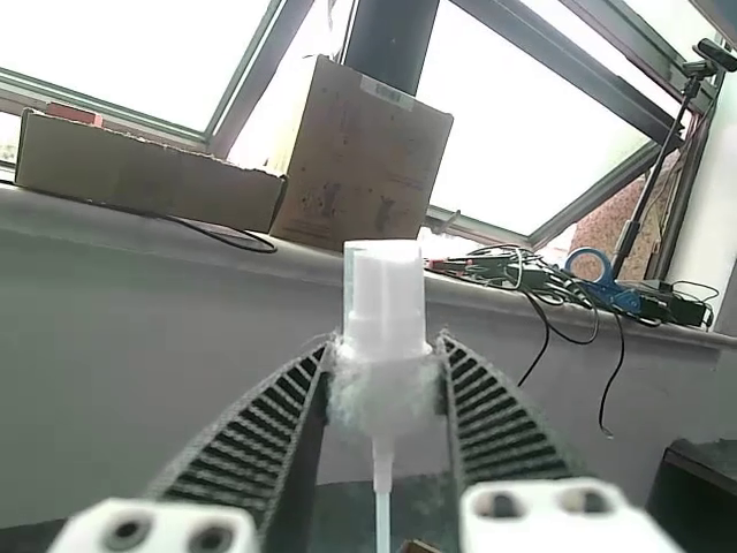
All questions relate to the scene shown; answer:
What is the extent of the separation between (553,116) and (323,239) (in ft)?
1.55

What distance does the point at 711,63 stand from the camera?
62.3 centimetres

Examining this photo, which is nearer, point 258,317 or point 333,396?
point 333,396

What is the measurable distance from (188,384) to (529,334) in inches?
12.56

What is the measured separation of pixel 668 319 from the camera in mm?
597

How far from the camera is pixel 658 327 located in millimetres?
587

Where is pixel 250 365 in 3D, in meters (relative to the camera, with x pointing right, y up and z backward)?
(-0.085, -0.066, -0.376)

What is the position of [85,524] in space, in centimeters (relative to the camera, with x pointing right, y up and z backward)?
(-4.0, -3.5, -7.3)

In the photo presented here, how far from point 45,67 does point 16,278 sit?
0.37 metres

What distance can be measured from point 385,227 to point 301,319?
10.7cm

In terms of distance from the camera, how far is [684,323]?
619 mm

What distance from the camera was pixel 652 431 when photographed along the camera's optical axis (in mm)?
660

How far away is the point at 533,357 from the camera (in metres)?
0.52

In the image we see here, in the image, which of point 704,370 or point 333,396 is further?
point 704,370

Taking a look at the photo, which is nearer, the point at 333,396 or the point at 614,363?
the point at 333,396

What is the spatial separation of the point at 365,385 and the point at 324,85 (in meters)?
0.31

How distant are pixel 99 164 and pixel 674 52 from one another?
2.224 ft

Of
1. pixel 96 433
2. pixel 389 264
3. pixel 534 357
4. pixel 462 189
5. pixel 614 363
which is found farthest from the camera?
pixel 462 189

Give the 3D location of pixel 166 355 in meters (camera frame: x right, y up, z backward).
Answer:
(-0.134, -0.053, -0.346)

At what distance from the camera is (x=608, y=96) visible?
669 mm

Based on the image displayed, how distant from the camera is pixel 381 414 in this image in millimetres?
118

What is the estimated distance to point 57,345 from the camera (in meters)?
0.32

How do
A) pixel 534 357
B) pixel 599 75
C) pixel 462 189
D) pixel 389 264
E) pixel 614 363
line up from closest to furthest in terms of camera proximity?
1. pixel 389 264
2. pixel 534 357
3. pixel 614 363
4. pixel 599 75
5. pixel 462 189
